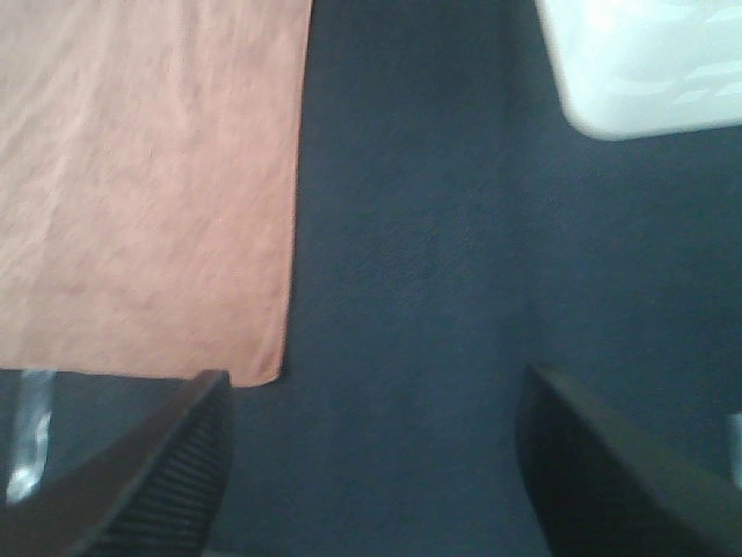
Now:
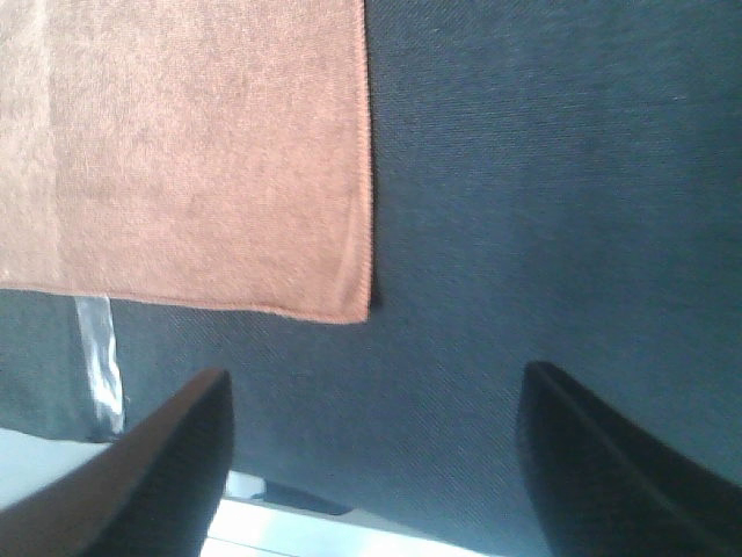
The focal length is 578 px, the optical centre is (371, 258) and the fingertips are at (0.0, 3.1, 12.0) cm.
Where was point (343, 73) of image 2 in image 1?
[278, 220]
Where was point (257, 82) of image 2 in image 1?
[216, 223]
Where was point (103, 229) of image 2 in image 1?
[67, 317]
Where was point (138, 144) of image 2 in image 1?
[114, 258]
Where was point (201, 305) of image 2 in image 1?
[140, 375]
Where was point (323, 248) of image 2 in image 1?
[247, 335]
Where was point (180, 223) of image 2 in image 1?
[135, 314]
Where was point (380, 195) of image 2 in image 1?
[295, 297]
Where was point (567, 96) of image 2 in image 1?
[414, 245]
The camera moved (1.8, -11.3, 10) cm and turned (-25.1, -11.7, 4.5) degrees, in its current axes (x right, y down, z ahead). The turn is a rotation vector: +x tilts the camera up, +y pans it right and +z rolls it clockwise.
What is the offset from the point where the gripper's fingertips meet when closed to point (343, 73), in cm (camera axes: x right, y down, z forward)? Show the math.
In image 1: (278, 220)
Lens distortion: small
With the camera's turn undone = (278, 220) rotated by (25.1, 11.7, -4.5) degrees = (380, -55)
Parallax in y = -55 - 73 = -128 px
Pixels from centre = -55 - 258 = -313 px
Depth = (focal length * move down - pixels from centre * move ahead) / parallax = (578 * (-11.3) - (-313) * 10) / (-128) = (-6531.4 - (-3130)) / (-128) = -3401.4 / (-128) = 26.6 cm
Right of the camera = (x - centre x) * depth / focal length = (343 - 371) * 26.6 / 578 = -1.3 cm
Down from the camera = (y - centre y) * depth / focal length = (73 - 258) * 26.6 / 578 = -8.5 cm
From the fingertips = (right, down, depth) - fingertips = (-1.3, -8.5, 26.6) - (0.0, 3.1, 12.0) = (-1.3, -11.6, 14.6) cm
Would closing now pinch that exact spot? no
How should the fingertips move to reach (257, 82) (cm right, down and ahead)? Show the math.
In image 1: (216, 223)
Lens distortion: small
With the camera's turn undone = (216, 223) rotated by (25.1, 11.7, -4.5) degrees = (314, -41)
Parallax in y = -41 - 82 = -123 px
Pixels from centre = -41 - 258 = -299 px
Depth = (focal length * move down - pixels from centre * move ahead) / parallax = (578 * (-11.3) - (-299) * 10) / (-123) = (-6531.4 - (-2990)) / (-123) = -3541.4 / (-123) = 28.8 cm
Right of the camera = (x - centre x) * depth / focal length = (257 - 371) * 28.8 / 578 = -5.7 cm
Down from the camera = (y - centre y) * depth / focal length = (82 - 258) * 28.8 / 578 = -8.8 cm
From the fingertips = (right, down, depth) - fingertips = (-5.7, -8.8, 28.8) - (0.0, 3.1, 12.0) = (-5.7, -11.9, 16.8) cm
Would closing now pinch that exact spot? no
